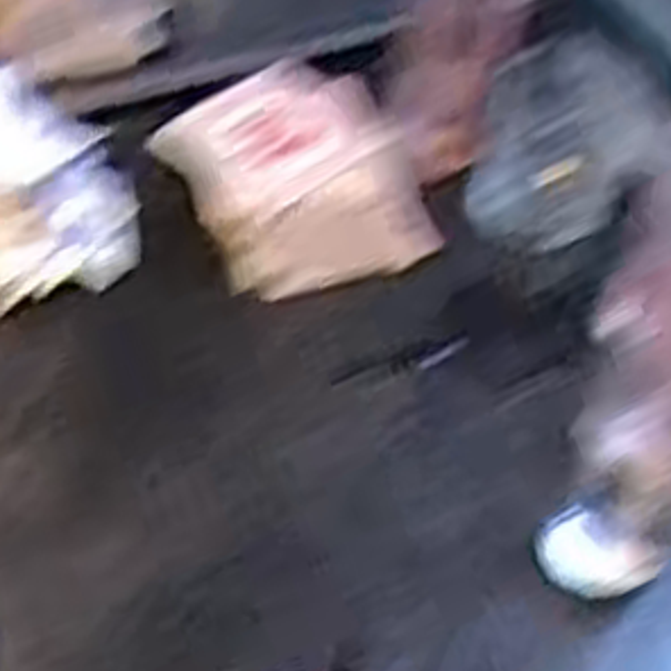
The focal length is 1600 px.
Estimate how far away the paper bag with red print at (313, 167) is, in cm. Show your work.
Endpoints: (260, 69), (386, 275)
Real size ≈ 14.4 cm
Size in the image = √((386 − 260)² + (275 − 69)²) = 241 px
Distance from the camera = focal length × real size / size in the image = 1600 × 14.4 / 241 = 95.6 cm
